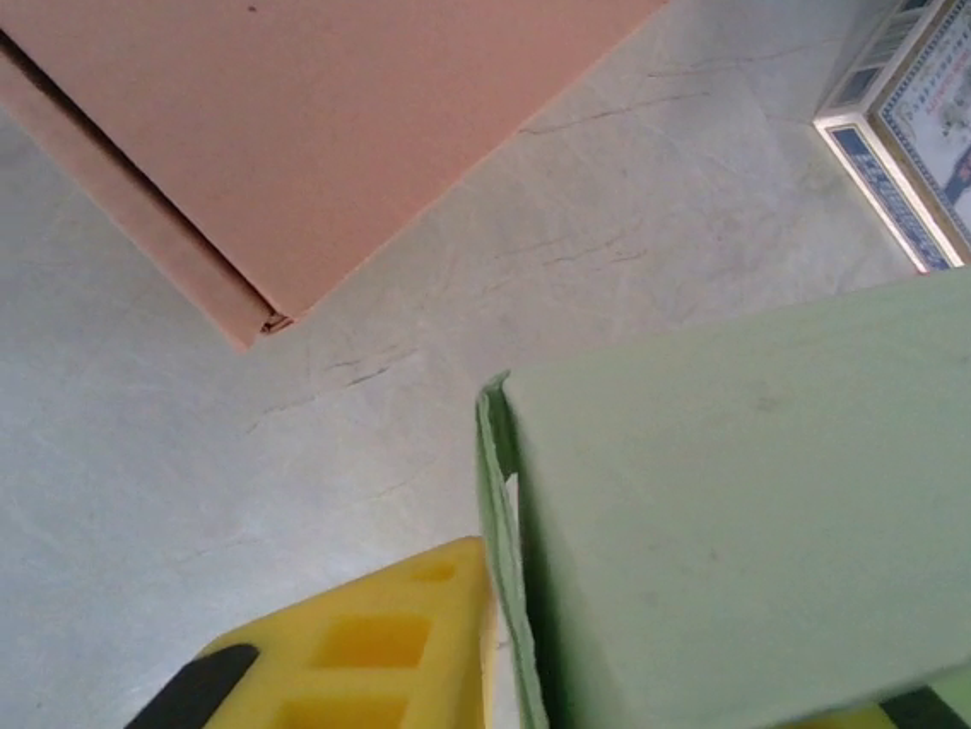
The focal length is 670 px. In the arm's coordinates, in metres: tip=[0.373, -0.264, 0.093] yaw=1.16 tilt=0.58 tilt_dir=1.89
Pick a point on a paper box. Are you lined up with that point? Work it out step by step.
Paper box: pixel (941, 125)
Going straight down, the gripper lands at: (407, 449)
Gap right in the picture ~ 0.149 m
Gap up in the picture ~ 0.083 m
Picture right, in the arm's axes = (cos(yaw), sin(yaw)) = (cos(1.16), sin(1.16)) = (0.399, 0.917)
Picture up, in the arm's axes = (-sin(yaw), cos(yaw)) = (-0.917, 0.399)
Move = gap right * picture right + gap up * picture up = 0.149 * (0.399, 0.917) + 0.083 * (-0.917, 0.399) = (-0.017, 0.170) m
Target = tip + move = (0.373, -0.264) + (-0.017, 0.170) = (0.356, -0.094) m
Length of the move = sqrt((-0.017)**2 + 0.170**2) = 0.171 m
Lined up (within 0.02 m)? 0.171 >= 0.02, so no
